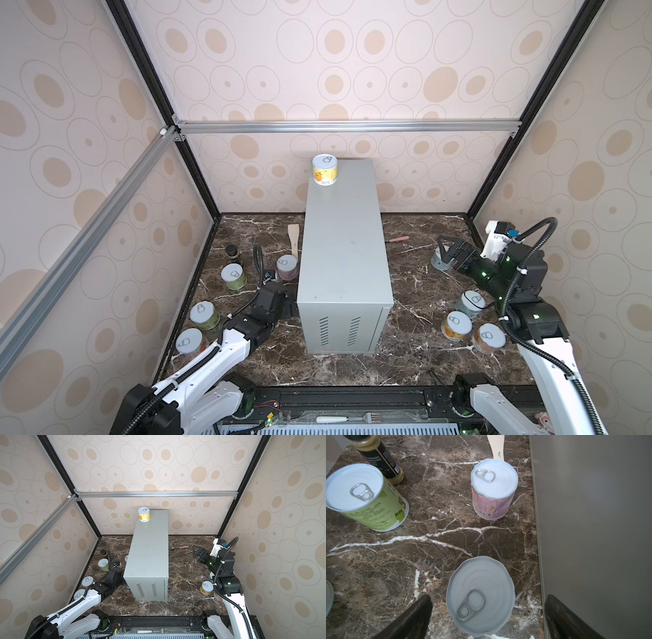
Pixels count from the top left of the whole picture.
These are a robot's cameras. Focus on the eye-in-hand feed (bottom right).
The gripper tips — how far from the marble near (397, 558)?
17.6 cm

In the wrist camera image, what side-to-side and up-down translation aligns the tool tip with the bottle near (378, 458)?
left by 17.4 cm, then up by 11.2 cm

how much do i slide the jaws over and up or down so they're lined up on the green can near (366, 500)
left by 15.8 cm, then up by 6.1 cm

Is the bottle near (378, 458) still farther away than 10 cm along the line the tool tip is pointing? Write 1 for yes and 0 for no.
1

